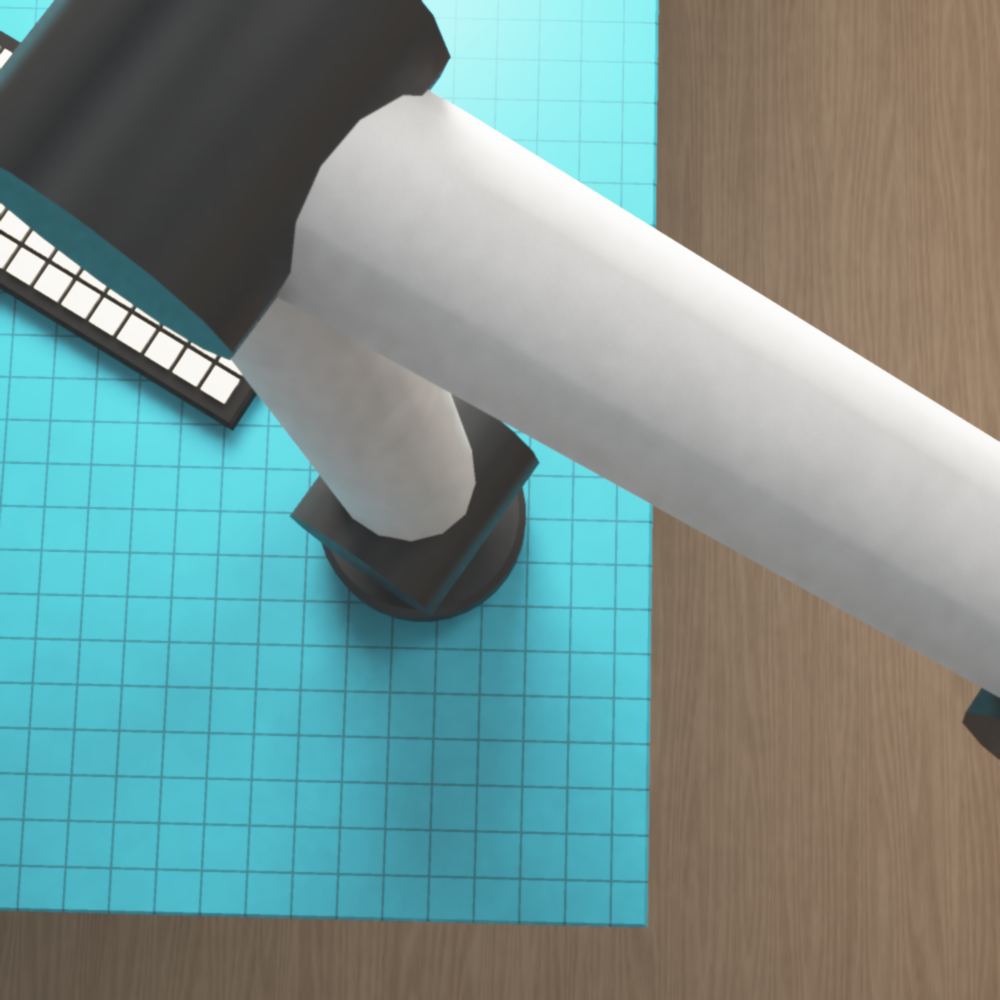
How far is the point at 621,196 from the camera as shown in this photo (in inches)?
40.82

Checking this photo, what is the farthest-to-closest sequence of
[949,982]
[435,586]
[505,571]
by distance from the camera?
[949,982]
[505,571]
[435,586]

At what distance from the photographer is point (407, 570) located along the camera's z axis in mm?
854

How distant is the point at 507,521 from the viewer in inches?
38.21

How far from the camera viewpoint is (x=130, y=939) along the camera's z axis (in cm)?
182.3

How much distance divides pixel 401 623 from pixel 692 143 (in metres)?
1.104

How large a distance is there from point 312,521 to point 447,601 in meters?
0.130

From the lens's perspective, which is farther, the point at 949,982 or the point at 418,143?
the point at 949,982

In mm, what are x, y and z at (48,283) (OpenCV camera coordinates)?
(-259, -124, 1011)

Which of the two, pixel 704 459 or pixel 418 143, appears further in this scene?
pixel 704 459

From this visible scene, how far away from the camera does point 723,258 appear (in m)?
1.939

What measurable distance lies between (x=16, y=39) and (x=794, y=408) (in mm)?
727

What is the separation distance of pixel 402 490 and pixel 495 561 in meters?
0.219

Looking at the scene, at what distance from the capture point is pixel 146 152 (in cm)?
40.7

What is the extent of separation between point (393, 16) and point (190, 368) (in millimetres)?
595

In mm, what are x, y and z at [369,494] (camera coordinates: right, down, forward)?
(-56, -2, 753)

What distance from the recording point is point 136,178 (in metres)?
0.406

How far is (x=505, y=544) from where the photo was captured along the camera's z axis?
0.969 meters

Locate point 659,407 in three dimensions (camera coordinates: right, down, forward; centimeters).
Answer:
(4.2, -2.5, 46.8)

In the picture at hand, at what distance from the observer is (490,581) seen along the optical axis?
38.01 inches

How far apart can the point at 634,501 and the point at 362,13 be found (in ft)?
1.992

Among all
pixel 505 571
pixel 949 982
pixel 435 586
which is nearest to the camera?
pixel 435 586

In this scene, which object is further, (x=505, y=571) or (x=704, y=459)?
(x=505, y=571)
